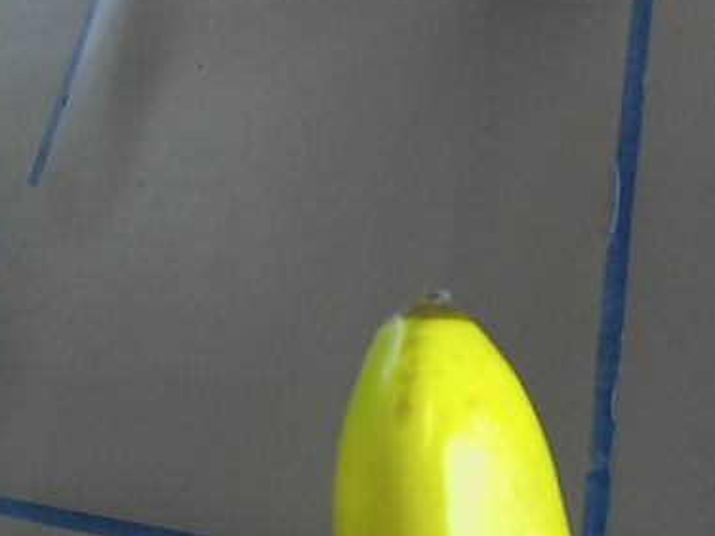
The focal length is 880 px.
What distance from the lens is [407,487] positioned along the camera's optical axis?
0.122 m

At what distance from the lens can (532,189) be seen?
1.364 feet

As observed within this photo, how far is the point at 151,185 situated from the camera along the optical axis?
0.544 metres

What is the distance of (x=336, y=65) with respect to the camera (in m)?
0.509

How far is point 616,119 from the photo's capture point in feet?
1.341

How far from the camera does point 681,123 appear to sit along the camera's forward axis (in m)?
0.393

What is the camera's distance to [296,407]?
0.431 meters

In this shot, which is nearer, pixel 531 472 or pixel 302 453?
pixel 531 472

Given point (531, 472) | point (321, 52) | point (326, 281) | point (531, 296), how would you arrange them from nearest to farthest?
1. point (531, 472)
2. point (531, 296)
3. point (326, 281)
4. point (321, 52)

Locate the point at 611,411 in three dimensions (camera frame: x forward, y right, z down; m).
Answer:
(0.357, 0.104, 0.059)

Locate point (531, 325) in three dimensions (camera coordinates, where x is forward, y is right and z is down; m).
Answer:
(0.389, 0.077, 0.025)

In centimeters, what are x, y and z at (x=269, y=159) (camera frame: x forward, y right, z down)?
(50.5, -5.0, -6.2)

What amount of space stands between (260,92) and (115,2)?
7.01 inches

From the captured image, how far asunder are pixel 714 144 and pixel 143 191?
0.330 metres

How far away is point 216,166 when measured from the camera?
1.717 ft

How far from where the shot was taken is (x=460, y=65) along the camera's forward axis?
0.466 meters

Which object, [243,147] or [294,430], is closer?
[294,430]

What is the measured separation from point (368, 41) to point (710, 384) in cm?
27.2

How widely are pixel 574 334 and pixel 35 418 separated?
0.316 m

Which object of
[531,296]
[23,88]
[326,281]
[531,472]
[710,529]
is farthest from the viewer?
[23,88]

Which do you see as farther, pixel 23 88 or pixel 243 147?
pixel 23 88

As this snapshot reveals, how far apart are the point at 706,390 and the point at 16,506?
0.369m
